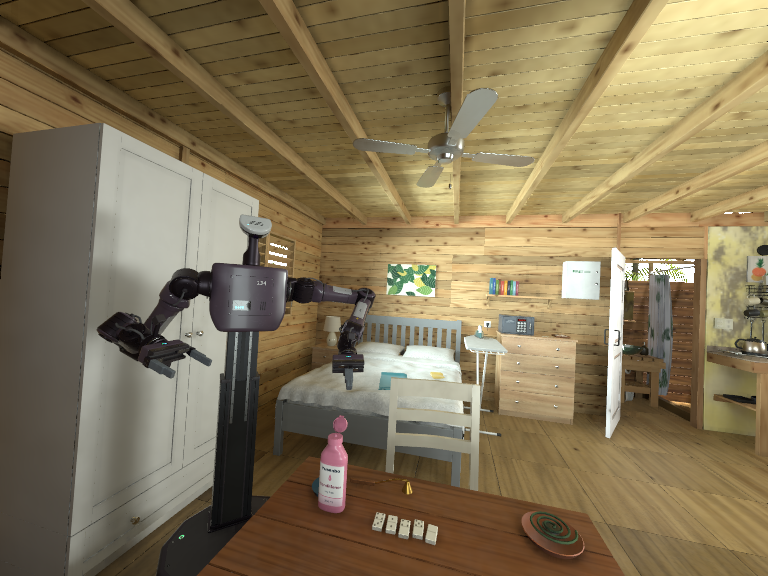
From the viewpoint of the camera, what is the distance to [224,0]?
1.18 m

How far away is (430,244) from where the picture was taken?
163.08 inches

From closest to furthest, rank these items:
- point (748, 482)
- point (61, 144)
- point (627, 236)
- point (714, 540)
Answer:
point (61, 144), point (714, 540), point (748, 482), point (627, 236)

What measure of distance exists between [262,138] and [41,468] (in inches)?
81.79

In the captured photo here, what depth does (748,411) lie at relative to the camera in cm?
320.8

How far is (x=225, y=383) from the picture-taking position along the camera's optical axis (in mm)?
1301

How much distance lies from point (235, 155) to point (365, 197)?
1436 millimetres

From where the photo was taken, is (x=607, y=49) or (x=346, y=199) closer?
(x=607, y=49)

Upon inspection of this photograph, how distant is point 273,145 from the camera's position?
2.15 metres

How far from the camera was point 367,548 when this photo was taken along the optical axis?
0.68 m

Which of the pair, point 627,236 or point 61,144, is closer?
point 61,144

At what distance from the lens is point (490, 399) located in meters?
3.87

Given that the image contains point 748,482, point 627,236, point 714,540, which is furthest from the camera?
point 627,236

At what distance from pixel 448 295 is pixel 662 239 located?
2.59 metres

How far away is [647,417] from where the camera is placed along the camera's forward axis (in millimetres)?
3588

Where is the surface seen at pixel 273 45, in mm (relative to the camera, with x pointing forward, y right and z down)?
(1389, -529, -1162)

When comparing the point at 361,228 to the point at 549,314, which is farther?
the point at 361,228

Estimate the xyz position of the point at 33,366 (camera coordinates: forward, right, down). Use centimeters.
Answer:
(127.2, -153.7, 34.4)

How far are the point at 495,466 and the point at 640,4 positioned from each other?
2789 mm

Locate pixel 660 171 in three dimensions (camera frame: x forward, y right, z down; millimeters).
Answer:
(2442, 2329, -981)

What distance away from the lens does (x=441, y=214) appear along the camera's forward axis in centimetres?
403.5

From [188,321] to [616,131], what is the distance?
2.94m

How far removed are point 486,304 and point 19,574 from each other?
4115mm
